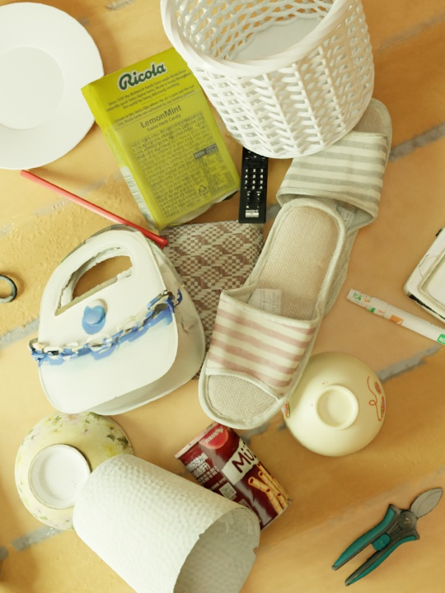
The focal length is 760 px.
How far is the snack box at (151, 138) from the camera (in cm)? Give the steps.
Opposite edges: (129, 65), (202, 212)
Real size across the line of sight ≈ 18.5 cm
Size in pixels = √((202 - 129)² + (212 - 65)²) = 164 px
Distance = focal length · real size / size in pixels = 760 · 18.5 / 164 = 85.7 cm
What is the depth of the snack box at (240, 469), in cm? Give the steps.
Opposite edges: (198, 435), (271, 522)
Real size across the line of sight ≈ 12.5 cm
Size in pixels = √((271 - 198)² + (522 - 435)²) = 114 px
Distance = focal length · real size / size in pixels = 760 · 12.5 / 114 = 83.3 cm
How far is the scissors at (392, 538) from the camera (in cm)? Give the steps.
Opposite edges: (331, 568), (443, 490)
Real size across the line of sight ≈ 15.0 cm
Size in pixels = √((443 - 331)² + (568 - 490)²) = 136 px
Distance = focal length · real size / size in pixels = 760 · 15.0 / 136 = 83.8 cm
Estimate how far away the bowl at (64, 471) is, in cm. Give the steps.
Opposite edges: (112, 419), (33, 517)
Real size across the line of sight ≈ 14.3 cm
Size in pixels = √((112 - 33)² + (517 - 419)²) = 126 px
Distance = focal length · real size / size in pixels = 760 · 14.3 / 126 = 86.3 cm
